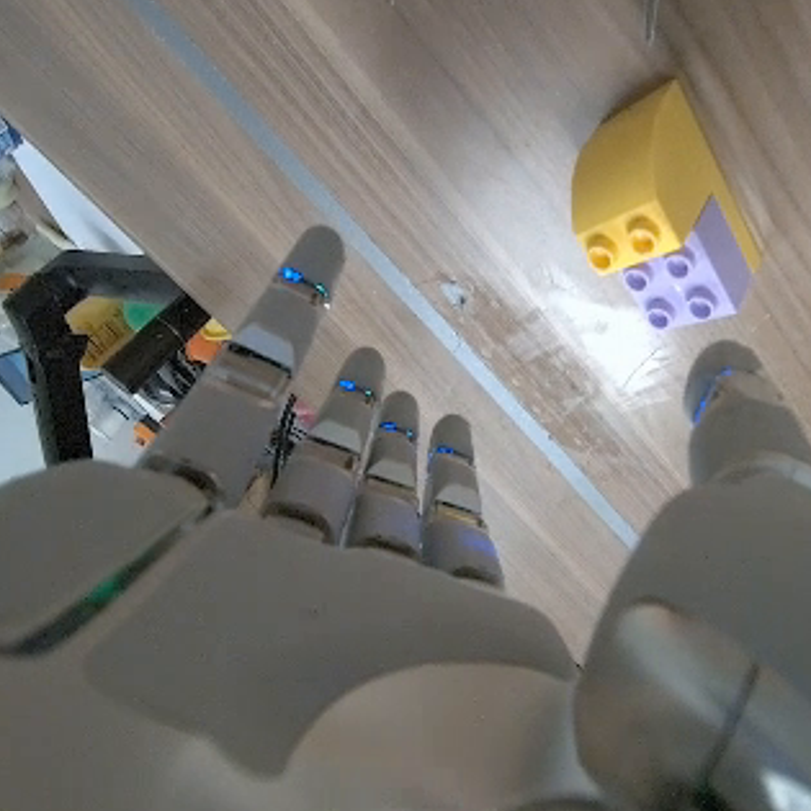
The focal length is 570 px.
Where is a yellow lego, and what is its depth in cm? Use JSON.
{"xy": [650, 178], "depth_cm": 15.9}
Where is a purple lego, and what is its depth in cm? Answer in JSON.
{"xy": [691, 287], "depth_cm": 18.1}
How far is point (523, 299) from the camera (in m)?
0.277
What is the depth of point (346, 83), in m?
0.238
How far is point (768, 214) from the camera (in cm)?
18.6
